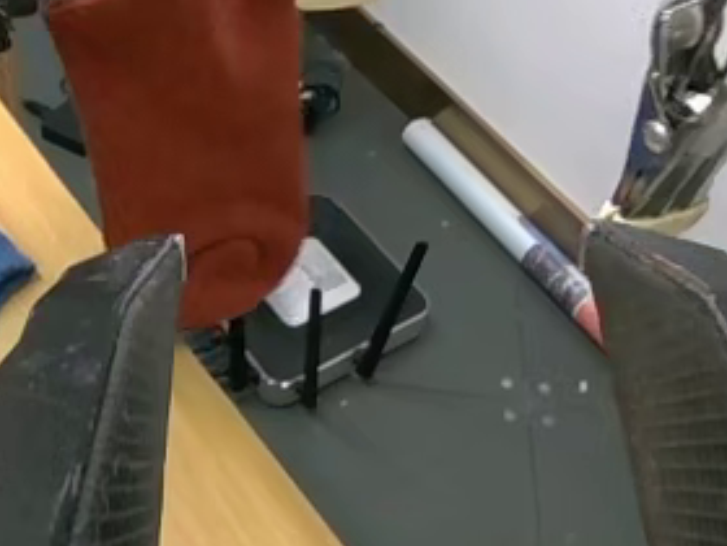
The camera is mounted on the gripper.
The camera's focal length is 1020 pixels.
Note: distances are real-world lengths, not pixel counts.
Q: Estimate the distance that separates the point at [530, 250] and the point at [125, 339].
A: about 1.254 m
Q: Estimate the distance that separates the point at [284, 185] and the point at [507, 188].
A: about 0.996 m
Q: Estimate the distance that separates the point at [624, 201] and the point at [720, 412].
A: about 0.192 m
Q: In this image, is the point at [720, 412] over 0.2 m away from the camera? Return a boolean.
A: false
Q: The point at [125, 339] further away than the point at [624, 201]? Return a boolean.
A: false
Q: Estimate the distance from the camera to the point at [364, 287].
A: about 1.241 m
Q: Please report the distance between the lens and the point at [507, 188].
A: about 1.360 m
